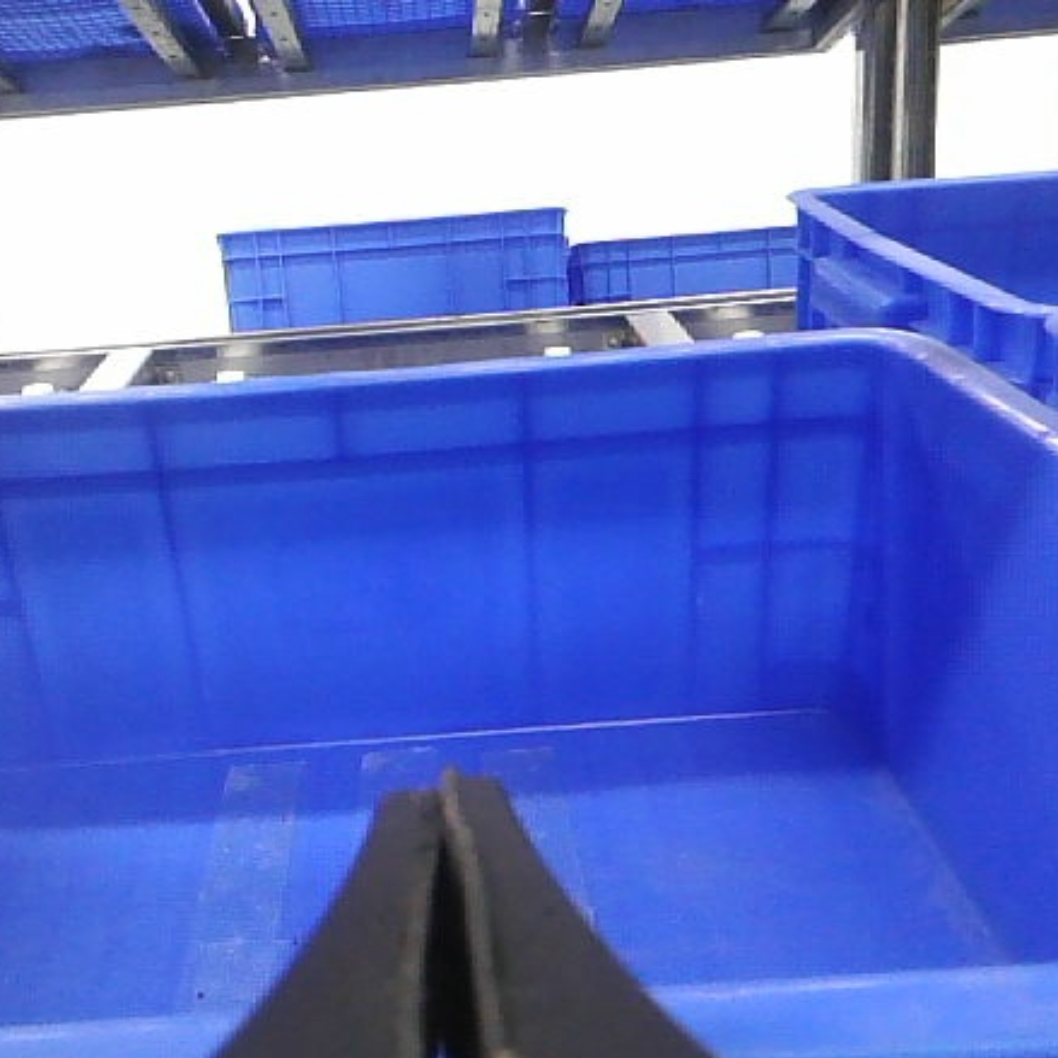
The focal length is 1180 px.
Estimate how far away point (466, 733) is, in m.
0.50
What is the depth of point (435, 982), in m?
0.09
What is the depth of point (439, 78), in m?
2.01
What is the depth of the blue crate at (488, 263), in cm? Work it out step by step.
Physical span ≈ 42.0 cm
Edge pixels: (228, 283), (564, 256)
Span in pixels = √((564 - 228)² + (283 - 256)²) = 337 px
Depth = focal length · physical span / span in pixels = 1180 · 42.0 / 337 = 147.1 cm
